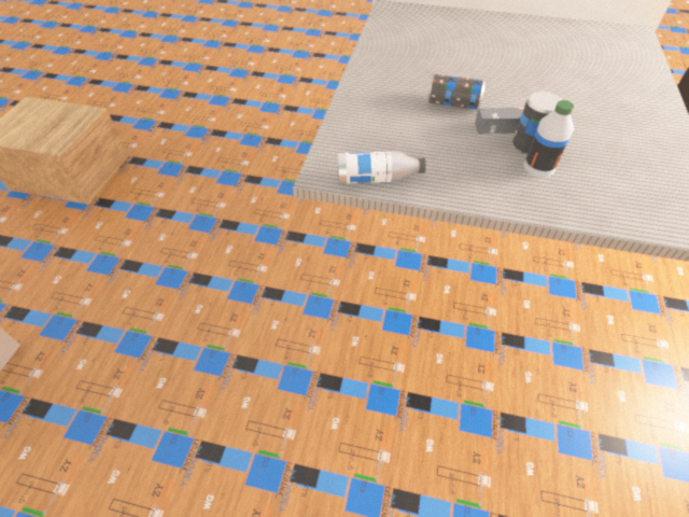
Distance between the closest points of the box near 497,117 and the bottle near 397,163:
191mm
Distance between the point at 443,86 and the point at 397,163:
293mm
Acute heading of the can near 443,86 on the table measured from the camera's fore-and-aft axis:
76 degrees
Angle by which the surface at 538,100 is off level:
1 degree
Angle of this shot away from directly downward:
39 degrees
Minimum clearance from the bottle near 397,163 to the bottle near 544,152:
217mm
